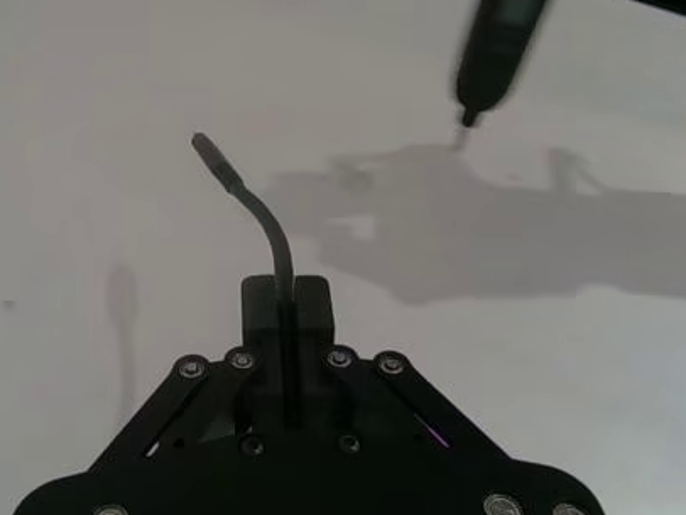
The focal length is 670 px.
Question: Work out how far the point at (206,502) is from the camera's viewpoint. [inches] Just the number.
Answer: 4.3

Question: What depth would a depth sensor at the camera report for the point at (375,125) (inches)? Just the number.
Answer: 14.8

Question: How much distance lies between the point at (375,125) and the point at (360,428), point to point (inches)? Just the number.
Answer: 10.1

